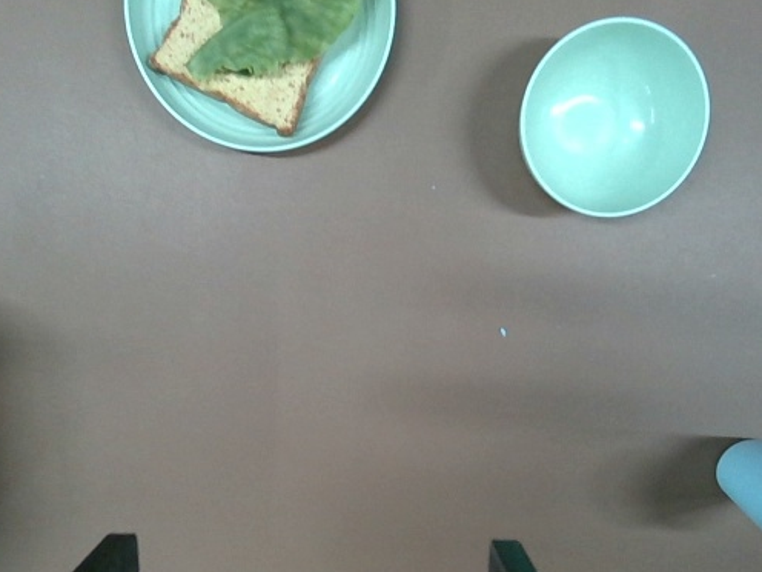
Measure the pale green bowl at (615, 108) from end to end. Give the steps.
Real size ≈ 13.4 cm
Edge pixels: (549, 51), (681, 182)
Apparent size = √((681 − 549)² + (182 − 51)²) = 186 px
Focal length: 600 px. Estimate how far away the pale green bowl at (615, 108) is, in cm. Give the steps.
Distance = focal length × real size / apparent size = 600 × 13.4 / 186 = 43.2 cm
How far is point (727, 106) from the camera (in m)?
0.47
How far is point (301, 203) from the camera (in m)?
0.48
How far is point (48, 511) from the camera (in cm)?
54.2
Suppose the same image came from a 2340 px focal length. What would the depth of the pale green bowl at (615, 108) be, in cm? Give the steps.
Distance = focal length × real size / apparent size = 2340 × 13.4 / 186 = 168.6 cm
